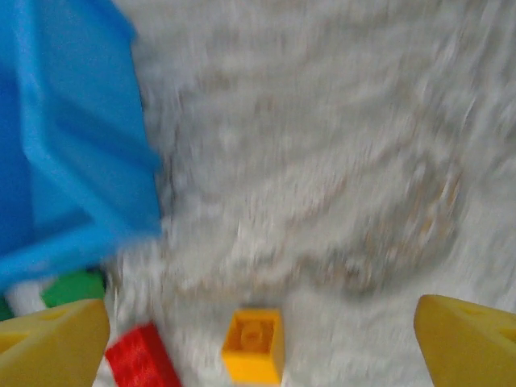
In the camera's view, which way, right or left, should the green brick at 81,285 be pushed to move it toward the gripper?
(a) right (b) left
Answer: (a) right
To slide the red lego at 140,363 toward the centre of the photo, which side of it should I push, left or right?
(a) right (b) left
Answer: (b) left
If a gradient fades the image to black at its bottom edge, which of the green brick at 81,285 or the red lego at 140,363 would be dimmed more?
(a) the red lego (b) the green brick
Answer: (a) the red lego
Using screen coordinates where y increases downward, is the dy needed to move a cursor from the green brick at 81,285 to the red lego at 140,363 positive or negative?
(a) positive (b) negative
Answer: (a) positive
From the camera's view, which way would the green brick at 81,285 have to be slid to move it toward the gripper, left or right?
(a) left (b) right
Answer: (b) right
